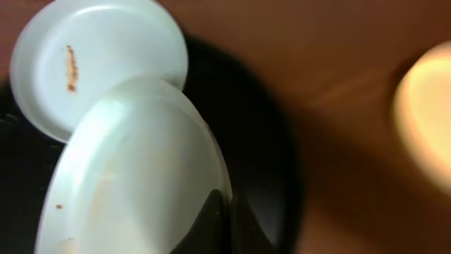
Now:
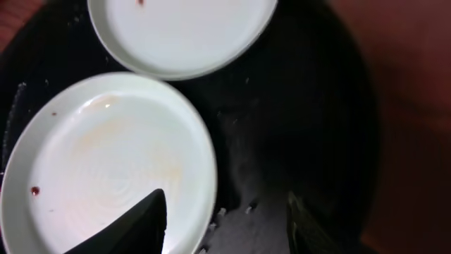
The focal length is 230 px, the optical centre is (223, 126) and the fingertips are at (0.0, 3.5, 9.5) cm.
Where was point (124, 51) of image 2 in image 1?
[63, 131]
